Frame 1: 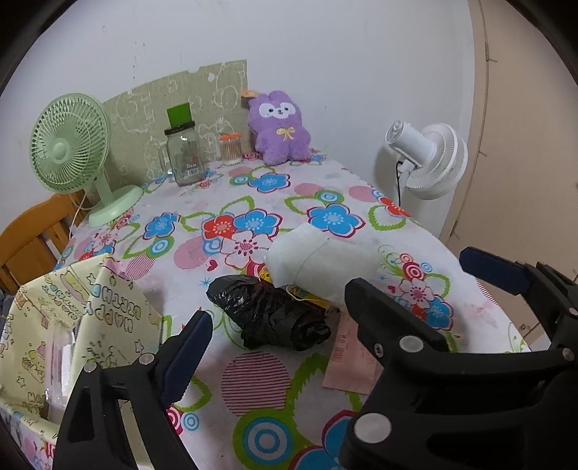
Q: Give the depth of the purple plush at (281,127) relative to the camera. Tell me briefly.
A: It's 464 millimeters away.
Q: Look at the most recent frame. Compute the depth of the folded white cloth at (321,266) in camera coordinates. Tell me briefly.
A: About 177 millimeters.
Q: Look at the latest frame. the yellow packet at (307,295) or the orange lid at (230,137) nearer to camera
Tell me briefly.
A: The yellow packet is nearer the lens.
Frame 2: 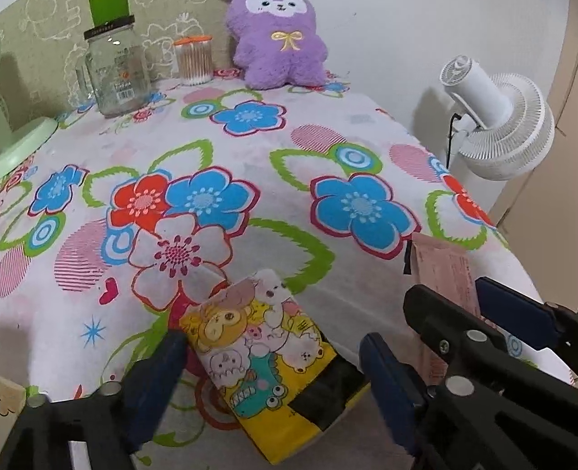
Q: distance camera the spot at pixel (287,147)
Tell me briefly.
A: I'd say 247 millimeters.
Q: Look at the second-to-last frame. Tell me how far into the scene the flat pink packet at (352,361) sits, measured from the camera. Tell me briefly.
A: Roughly 160 millimeters from the viewpoint.
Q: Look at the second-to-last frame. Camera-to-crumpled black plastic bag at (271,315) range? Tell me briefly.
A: Maybe 175 millimeters.
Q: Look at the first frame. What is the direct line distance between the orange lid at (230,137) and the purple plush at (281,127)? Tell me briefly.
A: My estimate is 125 millimeters.
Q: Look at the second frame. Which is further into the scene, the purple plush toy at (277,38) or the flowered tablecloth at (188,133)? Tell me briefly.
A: The purple plush toy is the farther one.
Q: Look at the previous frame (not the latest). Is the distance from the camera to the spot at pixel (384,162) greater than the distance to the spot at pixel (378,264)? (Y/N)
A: Y
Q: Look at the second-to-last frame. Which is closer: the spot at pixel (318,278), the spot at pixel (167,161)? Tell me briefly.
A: Should be the spot at pixel (318,278).
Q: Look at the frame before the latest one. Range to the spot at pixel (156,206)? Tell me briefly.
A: I'd estimate 400 millimeters.
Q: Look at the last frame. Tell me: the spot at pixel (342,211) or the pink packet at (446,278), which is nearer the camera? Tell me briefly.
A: The pink packet at (446,278).
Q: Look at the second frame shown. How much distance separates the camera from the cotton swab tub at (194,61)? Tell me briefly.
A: 350 millimeters or so.
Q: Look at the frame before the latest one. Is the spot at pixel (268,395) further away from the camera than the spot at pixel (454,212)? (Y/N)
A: N
